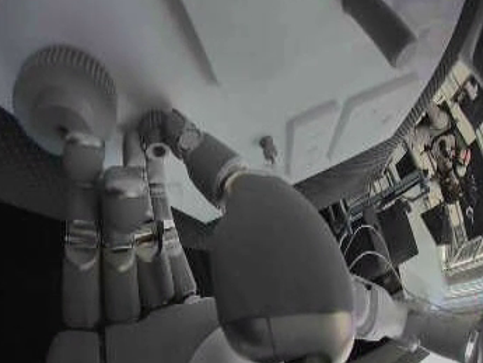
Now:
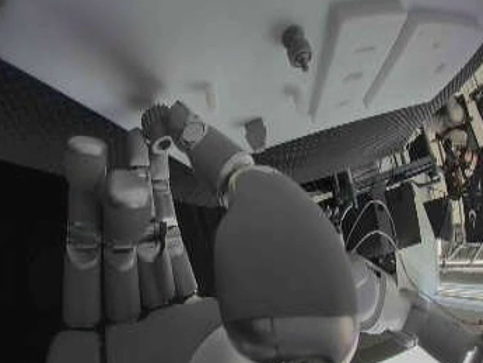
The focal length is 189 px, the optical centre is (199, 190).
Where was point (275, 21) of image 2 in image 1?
[254, 135]
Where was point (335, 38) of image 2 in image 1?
[293, 136]
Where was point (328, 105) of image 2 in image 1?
[298, 168]
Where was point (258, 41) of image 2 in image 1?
[245, 146]
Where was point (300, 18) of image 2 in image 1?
[269, 131]
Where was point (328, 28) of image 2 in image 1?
[288, 130]
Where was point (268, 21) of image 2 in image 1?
[250, 136]
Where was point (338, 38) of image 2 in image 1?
[294, 136]
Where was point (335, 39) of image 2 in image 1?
[293, 137]
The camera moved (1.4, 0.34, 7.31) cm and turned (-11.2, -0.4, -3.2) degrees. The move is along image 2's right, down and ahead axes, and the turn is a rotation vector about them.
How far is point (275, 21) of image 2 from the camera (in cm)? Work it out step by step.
In image 1: (254, 135)
Lens distortion: too large to triangulate
Depth by eye ~ 8.0 cm
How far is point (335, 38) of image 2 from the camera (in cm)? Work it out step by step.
In image 1: (293, 136)
Lens distortion: too large to triangulate
Depth by eye ~ 7.9 cm
